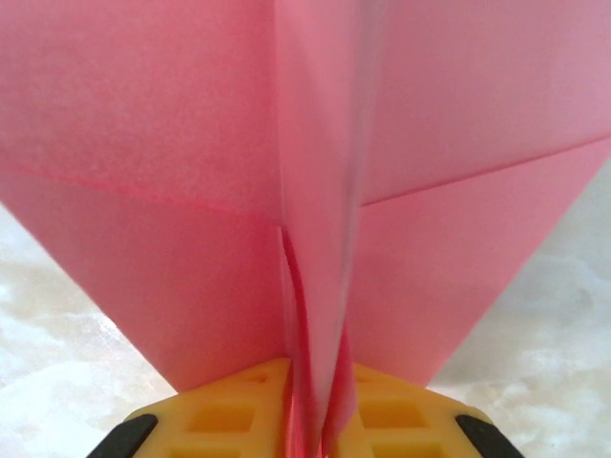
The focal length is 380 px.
Question: The surface at (124, 46) — depth?
Answer: 69 millimeters

Question: distance camera the surface at (400, 329)
Answer: 88 millimeters

Question: What's the 3D distance the surface at (32, 283) to the surface at (192, 169)?
Answer: 49 millimeters

Question: The surface at (372, 126) — depth?
Answer: 75 millimeters

